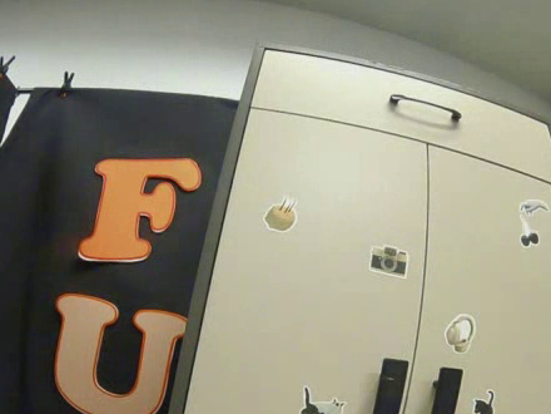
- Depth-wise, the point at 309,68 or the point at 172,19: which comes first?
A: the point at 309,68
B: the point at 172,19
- A: the point at 309,68
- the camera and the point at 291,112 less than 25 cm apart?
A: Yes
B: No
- B: No
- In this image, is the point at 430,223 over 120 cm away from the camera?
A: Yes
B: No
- B: No
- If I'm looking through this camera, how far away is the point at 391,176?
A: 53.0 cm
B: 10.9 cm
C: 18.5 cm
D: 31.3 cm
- A: 53.0 cm
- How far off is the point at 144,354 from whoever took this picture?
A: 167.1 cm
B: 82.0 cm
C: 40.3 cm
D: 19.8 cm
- B: 82.0 cm
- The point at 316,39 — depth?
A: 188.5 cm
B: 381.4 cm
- A: 188.5 cm
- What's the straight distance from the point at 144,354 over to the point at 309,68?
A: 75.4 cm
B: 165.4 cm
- A: 75.4 cm
